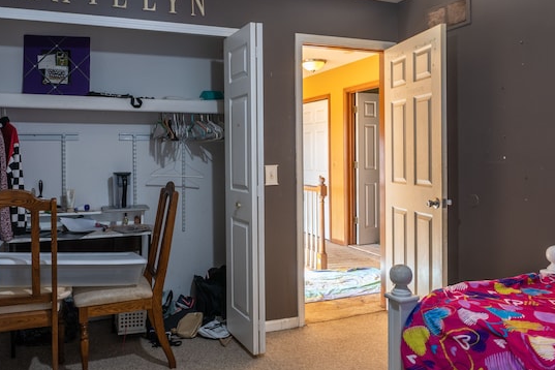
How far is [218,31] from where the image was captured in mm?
3428

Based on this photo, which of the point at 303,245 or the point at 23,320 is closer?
the point at 23,320

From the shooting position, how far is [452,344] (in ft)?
6.05

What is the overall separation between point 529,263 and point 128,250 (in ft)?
8.48

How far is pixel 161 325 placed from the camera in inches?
115

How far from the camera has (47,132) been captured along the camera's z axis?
3.52 metres

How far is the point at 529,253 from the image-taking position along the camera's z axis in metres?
2.98

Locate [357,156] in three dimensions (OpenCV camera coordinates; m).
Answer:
(1.03, -0.37, 6.64)

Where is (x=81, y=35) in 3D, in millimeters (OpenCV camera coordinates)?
(-1362, -1035, 3548)

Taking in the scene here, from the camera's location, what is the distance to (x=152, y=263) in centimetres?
315

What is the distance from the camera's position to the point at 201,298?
3.70 metres

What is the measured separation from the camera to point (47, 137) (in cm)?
352

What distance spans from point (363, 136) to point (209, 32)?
366cm

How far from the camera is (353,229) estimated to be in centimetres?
671

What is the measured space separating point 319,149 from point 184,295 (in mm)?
3834

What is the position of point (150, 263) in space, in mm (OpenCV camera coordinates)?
(-784, 481, 3162)

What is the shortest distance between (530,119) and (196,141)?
7.07ft

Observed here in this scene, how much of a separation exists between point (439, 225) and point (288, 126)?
1219mm

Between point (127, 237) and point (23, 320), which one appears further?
point (127, 237)

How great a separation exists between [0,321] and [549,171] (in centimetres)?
296

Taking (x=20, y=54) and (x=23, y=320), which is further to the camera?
(x=20, y=54)
